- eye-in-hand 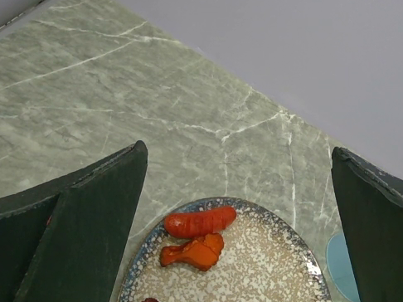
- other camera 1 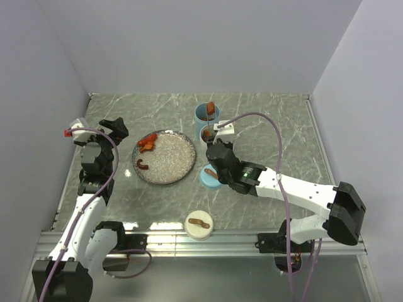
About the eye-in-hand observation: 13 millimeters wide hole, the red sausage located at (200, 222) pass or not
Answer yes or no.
No.
